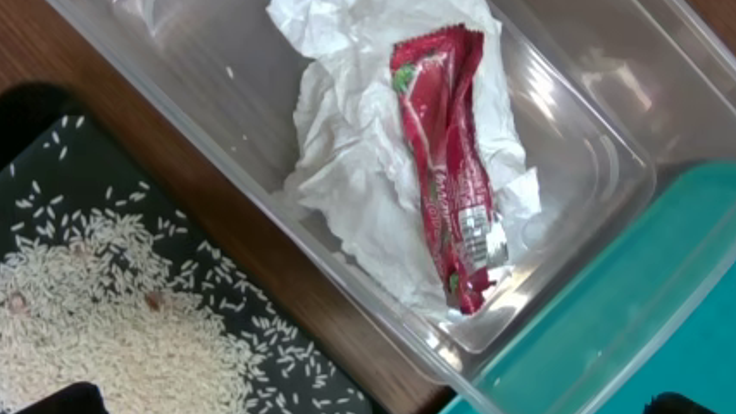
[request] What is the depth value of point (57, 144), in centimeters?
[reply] 30.8
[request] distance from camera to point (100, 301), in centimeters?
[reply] 30.9
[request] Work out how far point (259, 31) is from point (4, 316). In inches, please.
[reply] 8.2
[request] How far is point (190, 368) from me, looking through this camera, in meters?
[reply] 0.312
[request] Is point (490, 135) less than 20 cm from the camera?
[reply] No.
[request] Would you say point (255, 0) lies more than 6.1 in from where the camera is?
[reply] Yes.
